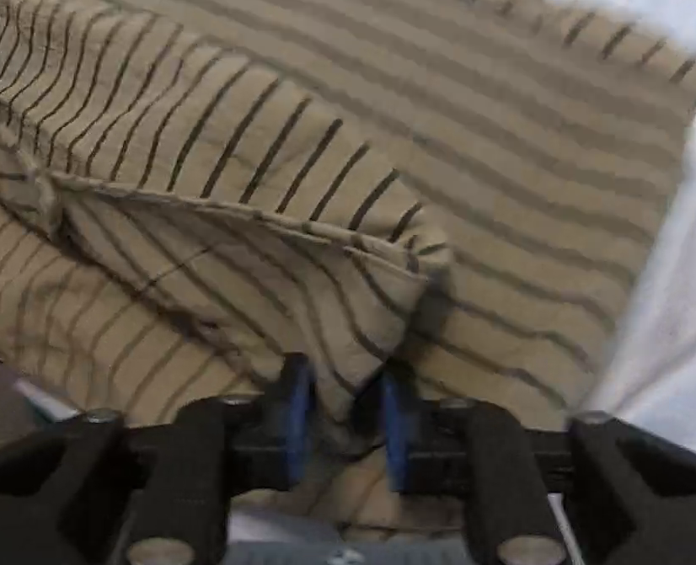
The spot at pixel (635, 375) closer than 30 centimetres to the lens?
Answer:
yes
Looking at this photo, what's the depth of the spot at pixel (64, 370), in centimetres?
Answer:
approximately 17.5 centimetres
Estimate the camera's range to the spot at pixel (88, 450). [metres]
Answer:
approximately 0.076 metres
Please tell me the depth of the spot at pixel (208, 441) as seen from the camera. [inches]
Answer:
approximately 3.2 inches
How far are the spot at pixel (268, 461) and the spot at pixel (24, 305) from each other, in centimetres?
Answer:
approximately 12.6 centimetres
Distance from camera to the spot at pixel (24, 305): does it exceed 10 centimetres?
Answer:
yes
